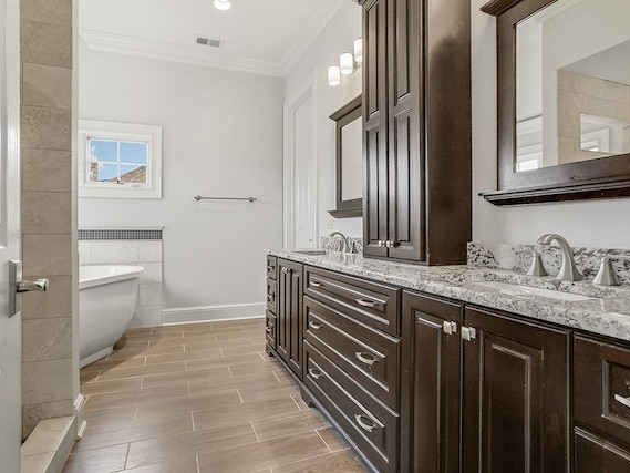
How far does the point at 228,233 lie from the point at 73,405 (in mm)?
2576

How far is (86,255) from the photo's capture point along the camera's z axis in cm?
361

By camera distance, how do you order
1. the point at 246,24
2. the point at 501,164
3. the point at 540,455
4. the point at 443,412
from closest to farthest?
the point at 540,455 < the point at 443,412 < the point at 501,164 < the point at 246,24

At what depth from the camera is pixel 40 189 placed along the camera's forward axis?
176cm

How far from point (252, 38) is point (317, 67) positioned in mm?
813

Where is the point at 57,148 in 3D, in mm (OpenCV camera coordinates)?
(-1323, -448, 1787)

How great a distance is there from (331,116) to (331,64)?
1.88 feet

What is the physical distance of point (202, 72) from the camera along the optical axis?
4082 millimetres

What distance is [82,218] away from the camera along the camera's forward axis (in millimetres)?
3626

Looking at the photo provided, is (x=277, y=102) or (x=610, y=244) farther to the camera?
(x=277, y=102)

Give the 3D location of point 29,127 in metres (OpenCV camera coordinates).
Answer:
(-1.43, -0.54, 1.74)

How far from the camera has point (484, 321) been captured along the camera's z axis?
40.6 inches

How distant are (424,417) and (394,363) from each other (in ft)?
0.68

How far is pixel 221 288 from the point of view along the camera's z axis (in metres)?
4.18

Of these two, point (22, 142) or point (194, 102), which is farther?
point (194, 102)

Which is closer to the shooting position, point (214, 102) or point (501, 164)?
point (501, 164)

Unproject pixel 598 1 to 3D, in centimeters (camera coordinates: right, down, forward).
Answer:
(104, -86, 138)

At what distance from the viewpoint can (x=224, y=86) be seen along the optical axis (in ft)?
13.7

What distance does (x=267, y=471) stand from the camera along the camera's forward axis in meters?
1.59

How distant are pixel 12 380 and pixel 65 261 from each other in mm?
1193

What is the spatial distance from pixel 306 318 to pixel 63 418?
1357 mm

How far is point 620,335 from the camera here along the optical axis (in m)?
0.74

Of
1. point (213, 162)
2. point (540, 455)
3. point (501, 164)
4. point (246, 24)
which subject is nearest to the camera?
point (540, 455)
